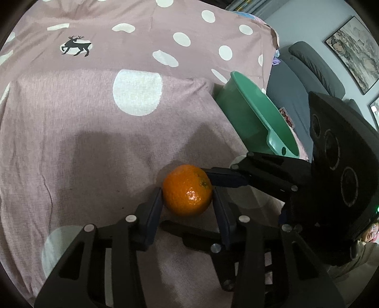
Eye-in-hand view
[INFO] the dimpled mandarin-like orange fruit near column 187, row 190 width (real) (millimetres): 40
